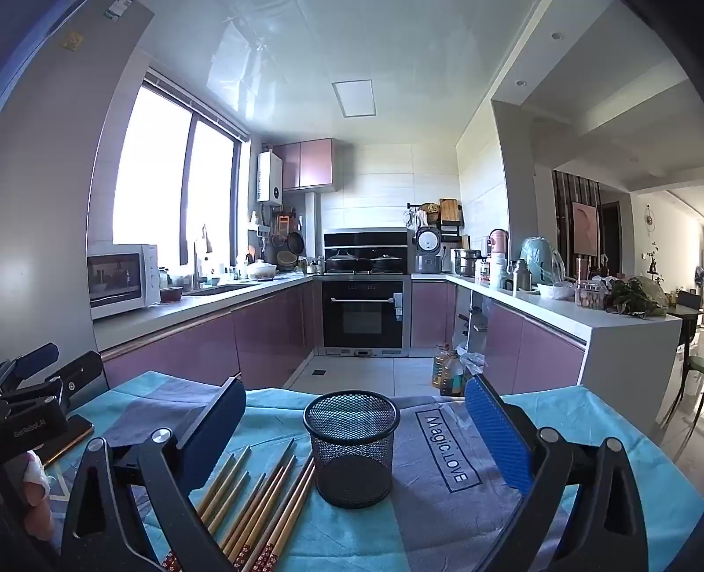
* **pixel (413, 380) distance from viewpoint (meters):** 2.03
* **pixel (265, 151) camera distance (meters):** 2.35
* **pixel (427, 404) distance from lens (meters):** 0.39
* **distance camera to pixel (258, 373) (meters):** 1.44
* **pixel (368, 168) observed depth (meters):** 2.73
